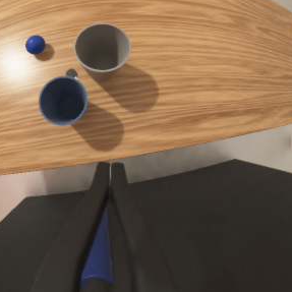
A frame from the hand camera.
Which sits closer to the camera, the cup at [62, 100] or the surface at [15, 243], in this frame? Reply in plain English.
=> The cup at [62, 100] is closest.
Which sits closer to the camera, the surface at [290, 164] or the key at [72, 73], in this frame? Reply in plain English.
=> The key at [72, 73] is closest.
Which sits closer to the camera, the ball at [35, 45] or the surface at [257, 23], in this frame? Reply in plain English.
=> The ball at [35, 45] is closest.
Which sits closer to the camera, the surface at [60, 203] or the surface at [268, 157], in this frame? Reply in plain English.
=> The surface at [60, 203] is closest.
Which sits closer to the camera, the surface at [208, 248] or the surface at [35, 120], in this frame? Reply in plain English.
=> The surface at [35, 120] is closest.
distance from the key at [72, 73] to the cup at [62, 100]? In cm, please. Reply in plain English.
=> 5.9 cm
